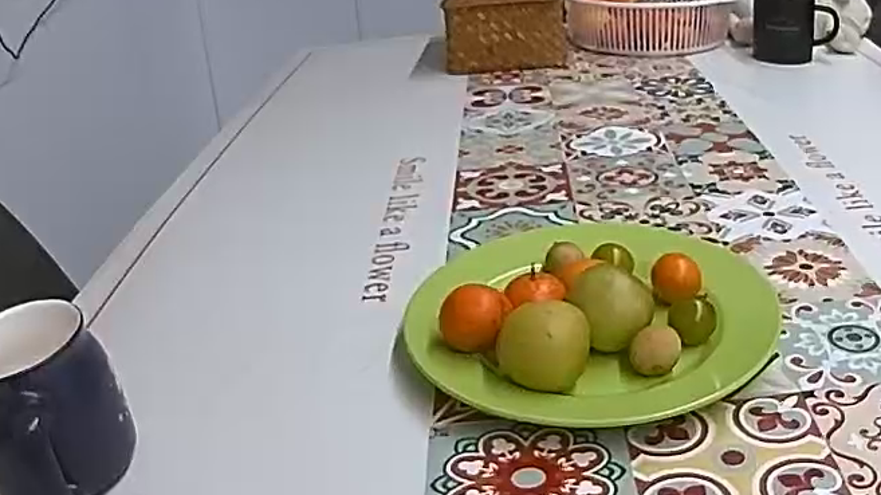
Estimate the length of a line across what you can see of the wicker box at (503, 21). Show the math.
True span ≈ 15.2 cm
Edge pixels: (445, 26), (561, 17)
Span in the image = √((561 - 445)² + (26 - 17)²) = 116 px
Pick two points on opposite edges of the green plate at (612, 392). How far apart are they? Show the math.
True span ≈ 22.0 cm
Edge pixels: (402, 325), (779, 325)
Span in the image = 779 - 402 = 377 px
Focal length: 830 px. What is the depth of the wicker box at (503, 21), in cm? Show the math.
Depth = focal length × true span / span in the image = 830 × 15.2 / 116 = 108.8 cm
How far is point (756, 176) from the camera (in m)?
0.704
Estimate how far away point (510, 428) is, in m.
0.425
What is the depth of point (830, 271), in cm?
54.8
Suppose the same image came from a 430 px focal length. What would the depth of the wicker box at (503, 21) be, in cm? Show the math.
Depth = focal length × true span / span in the image = 430 × 15.2 / 116 = 56.3 cm
